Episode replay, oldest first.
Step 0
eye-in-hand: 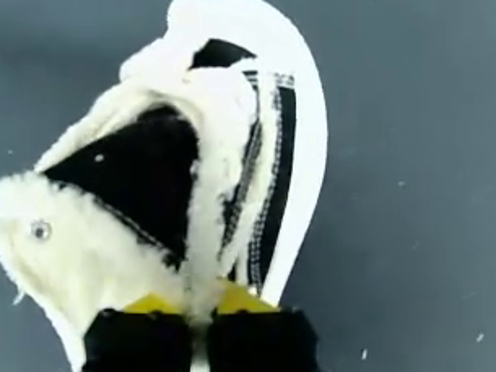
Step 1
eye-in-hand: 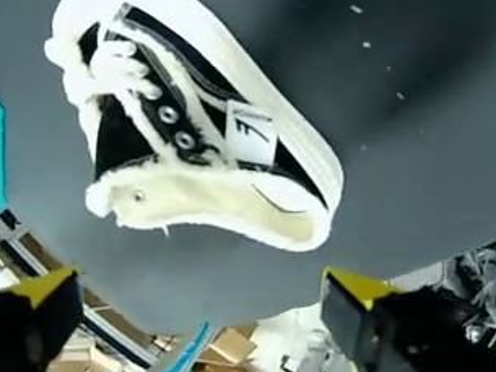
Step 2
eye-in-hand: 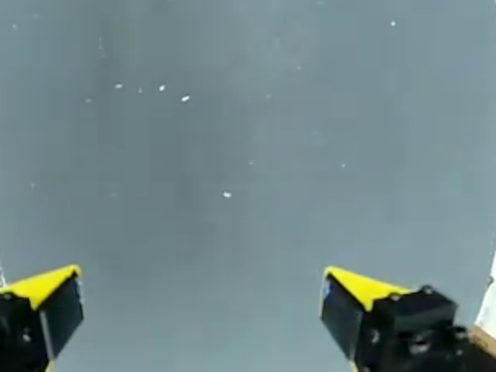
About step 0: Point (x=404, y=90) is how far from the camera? about 20.7 centimeters
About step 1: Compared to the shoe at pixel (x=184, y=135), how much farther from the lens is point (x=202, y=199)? about 6.9 centimeters
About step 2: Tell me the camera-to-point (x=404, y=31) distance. about 33.4 centimeters
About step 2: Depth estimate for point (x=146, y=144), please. about 29.3 centimeters
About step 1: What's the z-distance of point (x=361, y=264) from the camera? about 30.7 centimeters
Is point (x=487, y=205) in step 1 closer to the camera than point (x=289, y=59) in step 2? yes
